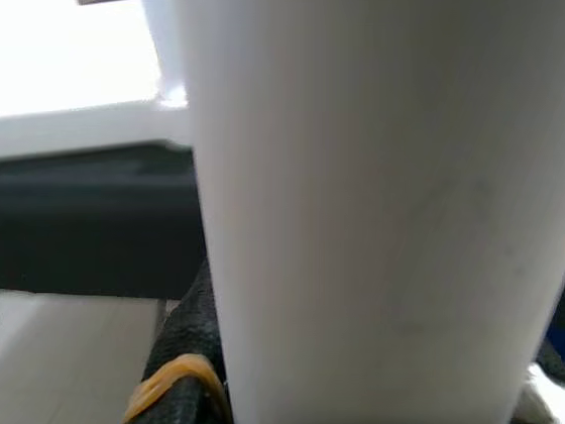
Operator: Find the depth of the spot at pixel (516,206). (in inches)
Robot: Close to 2.0 inches.
Operator: how far away is the spot at pixel (272,312) from the camera in this shot
(in inches)
Robot: Around 2.4 inches.
Operator: Find out if the spot at pixel (304,359) is farther than 1 inch from the camera
Robot: Yep
Operator: Along the viewing direction, how far away is the leg at pixel (375,205) (inches)?
Robot: It's about 2.0 inches away.
Operator: Report the depth value at the spot at pixel (242,60). (in inches)
Robot: 1.9 inches from the camera.
Operator: What's the range from the camera to the spot at pixel (167,385) (inches)?
Robot: The camera is 2.6 inches from the spot at pixel (167,385).
Operator: Please estimate how far the leg at pixel (375,205) lies from the spot at pixel (304,359). (in inches)
Robot: It comes to 1.1 inches.
Operator: Quick one: depth of the spot at pixel (472,143) (inches)?
Robot: Maybe 1.8 inches.
